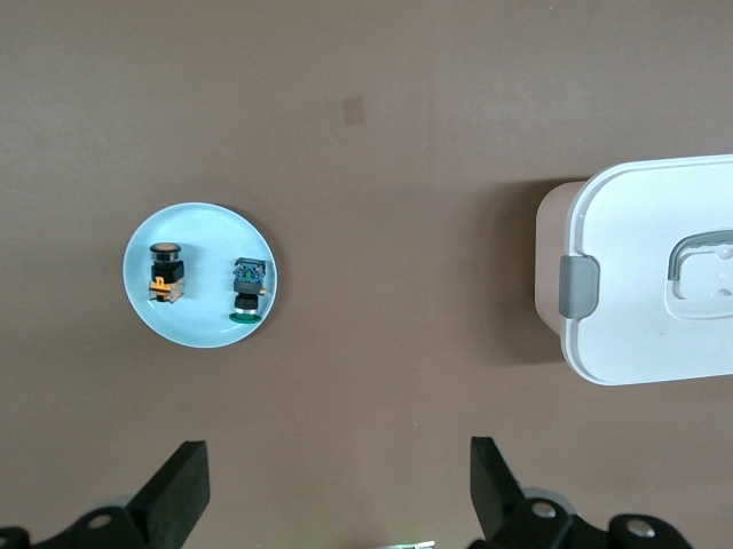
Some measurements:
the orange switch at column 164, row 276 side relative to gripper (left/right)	left
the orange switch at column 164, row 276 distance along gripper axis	0.36 metres
